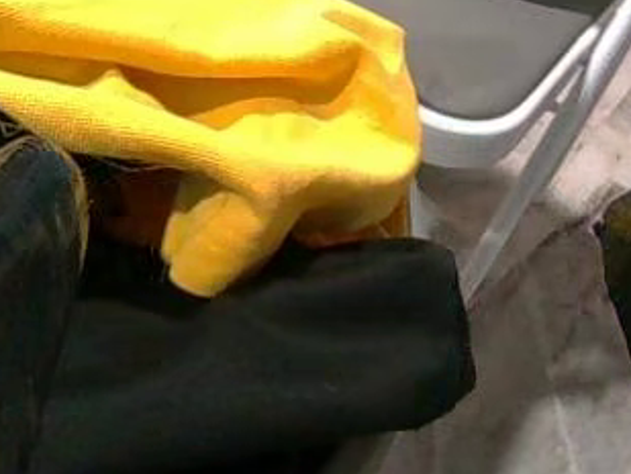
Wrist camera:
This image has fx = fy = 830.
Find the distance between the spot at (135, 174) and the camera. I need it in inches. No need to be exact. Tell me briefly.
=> From the viewpoint of this photo, the spot at (135, 174) is 9 inches away.
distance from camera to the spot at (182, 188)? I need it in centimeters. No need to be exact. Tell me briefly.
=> From where the picture was taken, the spot at (182, 188) is about 23 centimeters away.
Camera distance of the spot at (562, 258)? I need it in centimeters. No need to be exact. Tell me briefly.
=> From the lens, the spot at (562, 258) is about 110 centimeters away.
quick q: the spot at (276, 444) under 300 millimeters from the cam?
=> Yes.
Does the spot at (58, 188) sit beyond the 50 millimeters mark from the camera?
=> Yes.
